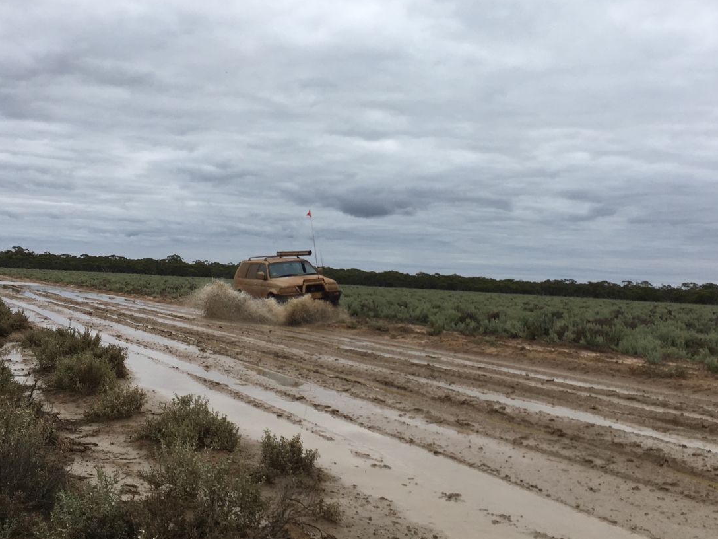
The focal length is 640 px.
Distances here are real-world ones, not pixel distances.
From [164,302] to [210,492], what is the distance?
27.7 meters

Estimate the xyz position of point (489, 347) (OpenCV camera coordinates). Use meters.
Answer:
(3.47, 2.04, 17.07)

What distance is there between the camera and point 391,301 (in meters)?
29.6

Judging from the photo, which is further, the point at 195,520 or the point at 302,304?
the point at 302,304

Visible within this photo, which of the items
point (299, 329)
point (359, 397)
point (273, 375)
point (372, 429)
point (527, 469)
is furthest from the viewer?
point (299, 329)

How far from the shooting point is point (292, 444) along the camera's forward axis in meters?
6.33

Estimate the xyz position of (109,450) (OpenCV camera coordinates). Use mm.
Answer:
(-2720, 1955, 7075)

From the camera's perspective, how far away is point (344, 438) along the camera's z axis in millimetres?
7724

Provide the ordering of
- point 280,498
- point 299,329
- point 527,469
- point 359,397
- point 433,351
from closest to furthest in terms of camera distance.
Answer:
1. point 280,498
2. point 527,469
3. point 359,397
4. point 433,351
5. point 299,329

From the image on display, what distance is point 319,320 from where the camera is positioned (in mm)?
22336

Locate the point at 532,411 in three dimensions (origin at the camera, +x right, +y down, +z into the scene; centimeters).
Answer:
(246, 200, 921)

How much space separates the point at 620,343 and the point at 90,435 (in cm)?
1396

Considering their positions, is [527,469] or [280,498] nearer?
[280,498]

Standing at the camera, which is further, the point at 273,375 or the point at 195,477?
the point at 273,375

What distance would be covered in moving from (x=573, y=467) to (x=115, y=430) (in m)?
5.32

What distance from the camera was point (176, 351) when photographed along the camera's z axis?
47.7 feet

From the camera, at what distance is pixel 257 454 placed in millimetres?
6917

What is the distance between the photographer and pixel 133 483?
19.4ft

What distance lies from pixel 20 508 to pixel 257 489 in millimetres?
1792

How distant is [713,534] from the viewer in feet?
16.9

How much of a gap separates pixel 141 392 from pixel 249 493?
15.3 ft

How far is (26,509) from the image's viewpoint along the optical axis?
16.5 feet

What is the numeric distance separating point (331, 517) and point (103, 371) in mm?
6221
